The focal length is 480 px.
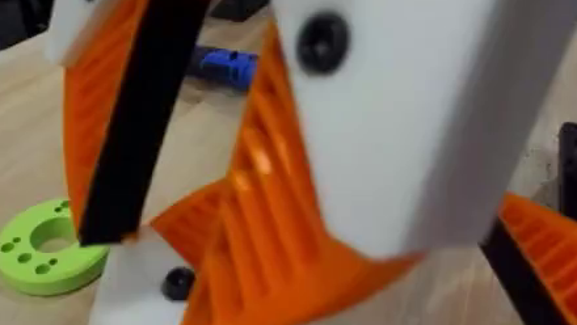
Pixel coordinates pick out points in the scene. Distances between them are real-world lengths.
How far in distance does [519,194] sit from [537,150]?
0.293ft

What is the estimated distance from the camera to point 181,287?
0.140 m

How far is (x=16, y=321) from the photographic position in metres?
0.311

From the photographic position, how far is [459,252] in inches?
15.83

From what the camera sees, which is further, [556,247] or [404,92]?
[556,247]

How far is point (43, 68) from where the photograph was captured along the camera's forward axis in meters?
0.608

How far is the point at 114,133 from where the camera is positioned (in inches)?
5.47

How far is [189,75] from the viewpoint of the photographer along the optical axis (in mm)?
606

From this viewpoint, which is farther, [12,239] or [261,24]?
[261,24]

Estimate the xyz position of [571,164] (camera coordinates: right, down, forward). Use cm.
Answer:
(26.9, 0.2, 48.6)

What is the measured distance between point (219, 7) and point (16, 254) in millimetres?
543

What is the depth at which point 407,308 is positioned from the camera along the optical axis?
352 millimetres

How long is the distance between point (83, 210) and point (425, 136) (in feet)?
0.382

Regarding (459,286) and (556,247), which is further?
(459,286)

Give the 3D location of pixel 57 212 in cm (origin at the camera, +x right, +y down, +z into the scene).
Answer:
(-18.8, 4.1, 37.1)

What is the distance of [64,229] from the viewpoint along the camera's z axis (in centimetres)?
37.1

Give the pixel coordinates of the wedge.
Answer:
[266, 235]

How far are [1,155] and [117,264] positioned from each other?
377mm
